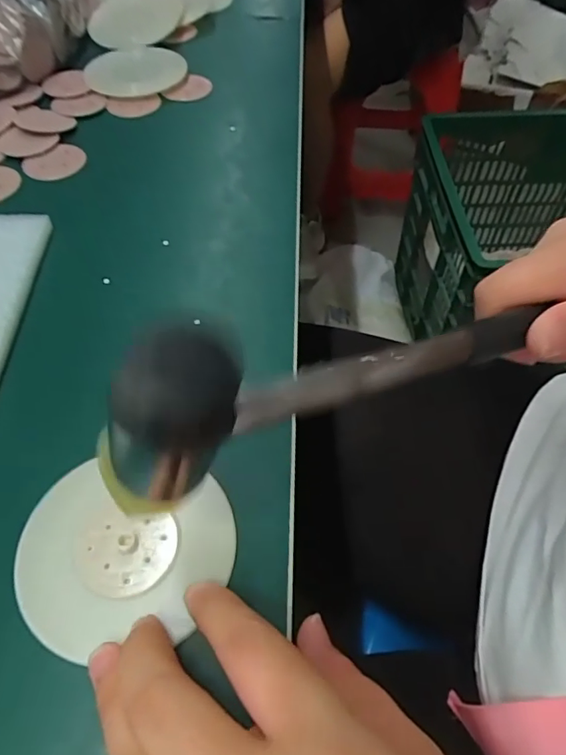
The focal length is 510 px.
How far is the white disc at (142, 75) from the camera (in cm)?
45.0
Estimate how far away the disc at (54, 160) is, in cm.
36.8
